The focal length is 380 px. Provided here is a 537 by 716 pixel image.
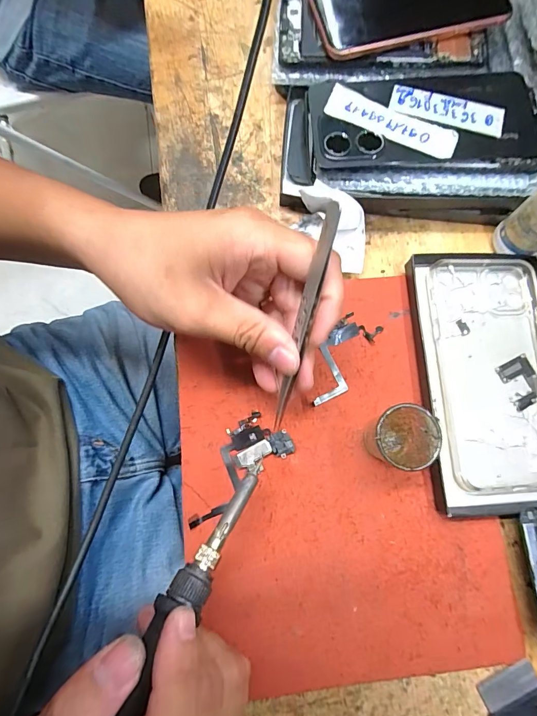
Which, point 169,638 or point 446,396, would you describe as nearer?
point 169,638

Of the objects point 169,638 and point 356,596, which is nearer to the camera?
point 169,638

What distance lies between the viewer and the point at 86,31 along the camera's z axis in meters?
0.55

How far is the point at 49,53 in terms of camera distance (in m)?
0.57

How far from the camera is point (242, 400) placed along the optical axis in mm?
263

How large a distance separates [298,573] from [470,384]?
0.17 m

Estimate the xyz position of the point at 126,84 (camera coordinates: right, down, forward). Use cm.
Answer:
(-22.0, -42.8, 59.4)

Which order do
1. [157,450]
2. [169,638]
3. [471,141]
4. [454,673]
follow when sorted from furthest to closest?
[157,450] → [471,141] → [454,673] → [169,638]

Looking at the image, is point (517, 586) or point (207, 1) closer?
point (517, 586)

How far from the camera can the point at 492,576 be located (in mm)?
239

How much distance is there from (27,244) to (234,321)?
0.14 meters

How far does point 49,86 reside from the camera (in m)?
0.64

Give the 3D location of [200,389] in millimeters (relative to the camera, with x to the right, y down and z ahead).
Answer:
(-46, 21, 264)

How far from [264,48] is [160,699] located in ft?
1.45

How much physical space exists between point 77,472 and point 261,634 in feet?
0.75

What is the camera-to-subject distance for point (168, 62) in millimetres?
325

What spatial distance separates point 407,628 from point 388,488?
0.267 feet

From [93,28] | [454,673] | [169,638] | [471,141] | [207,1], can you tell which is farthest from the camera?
[93,28]

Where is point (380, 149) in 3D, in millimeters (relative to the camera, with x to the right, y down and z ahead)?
(78, -145, 258)

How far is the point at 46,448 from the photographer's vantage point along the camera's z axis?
0.36 m

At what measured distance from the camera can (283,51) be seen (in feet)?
0.97

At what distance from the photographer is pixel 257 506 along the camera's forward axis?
25.1 centimetres

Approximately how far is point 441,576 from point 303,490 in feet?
0.33
